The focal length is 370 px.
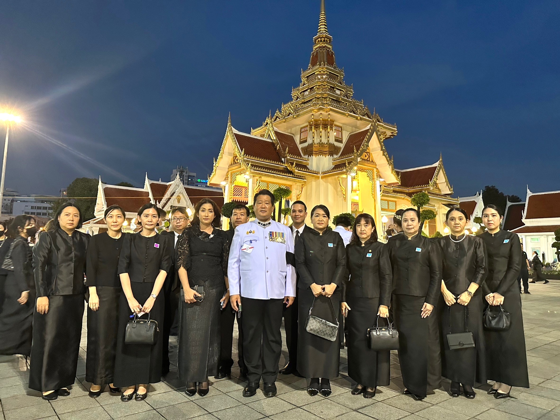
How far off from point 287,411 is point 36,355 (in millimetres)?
2555

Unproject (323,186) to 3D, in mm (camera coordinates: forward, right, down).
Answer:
(20797, 2430, -1318)

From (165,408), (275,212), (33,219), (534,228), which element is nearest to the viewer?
(165,408)

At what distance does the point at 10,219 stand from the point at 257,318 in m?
4.56

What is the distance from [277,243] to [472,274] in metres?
2.16

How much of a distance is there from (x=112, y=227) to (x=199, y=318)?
1.34 meters

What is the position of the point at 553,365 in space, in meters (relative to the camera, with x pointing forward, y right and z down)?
(5.00, 3.69, 2.10)

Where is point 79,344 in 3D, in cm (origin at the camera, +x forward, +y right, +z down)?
(441, -239, 160)

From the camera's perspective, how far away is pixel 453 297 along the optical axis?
13.1 feet

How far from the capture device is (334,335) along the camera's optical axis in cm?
389

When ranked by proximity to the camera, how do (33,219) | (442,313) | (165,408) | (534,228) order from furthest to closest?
(534,228) → (33,219) → (442,313) → (165,408)

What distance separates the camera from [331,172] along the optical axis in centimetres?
2012

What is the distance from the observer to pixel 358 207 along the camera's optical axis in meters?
20.6

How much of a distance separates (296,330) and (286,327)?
0.46 ft

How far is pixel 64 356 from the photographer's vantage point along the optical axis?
150 inches

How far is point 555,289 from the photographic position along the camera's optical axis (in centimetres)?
1572

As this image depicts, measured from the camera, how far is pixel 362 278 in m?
4.05

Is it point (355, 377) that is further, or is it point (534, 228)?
point (534, 228)

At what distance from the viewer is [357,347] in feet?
13.1

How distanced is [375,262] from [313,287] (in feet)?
2.42

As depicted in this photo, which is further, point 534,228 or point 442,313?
point 534,228

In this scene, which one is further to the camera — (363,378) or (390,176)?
(390,176)

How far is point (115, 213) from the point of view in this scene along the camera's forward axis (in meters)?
3.97
